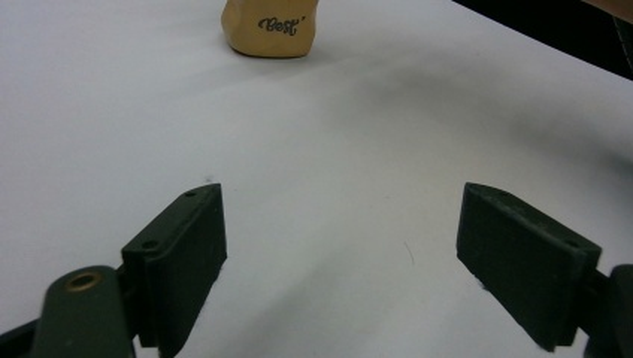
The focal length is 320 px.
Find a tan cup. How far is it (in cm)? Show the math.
Pixel: (269, 27)
Endpoints: (223, 29), (314, 29)
Size in pixels = 314 - 223 = 91 px
Actual size ≈ 7.9 cm
Depth = focal length * actual size / size in pixels = 320 * 7.9 / 91 = 27.8 cm
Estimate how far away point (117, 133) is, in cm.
19.5
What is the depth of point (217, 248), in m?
0.088
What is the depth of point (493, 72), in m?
0.371
